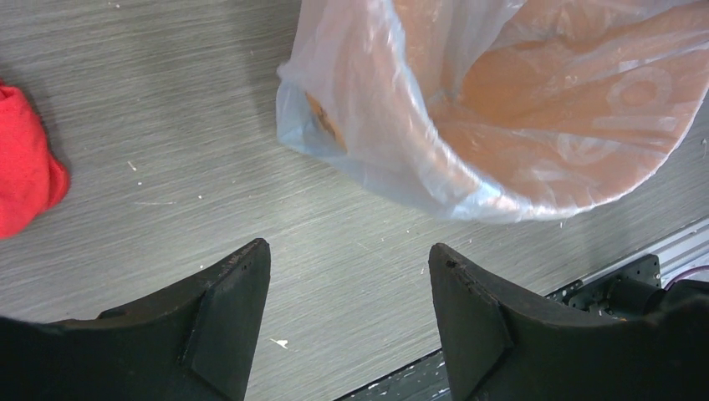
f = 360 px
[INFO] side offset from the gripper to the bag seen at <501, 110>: right 14.6 centimeters
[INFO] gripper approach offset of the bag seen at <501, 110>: 21.2 centimeters
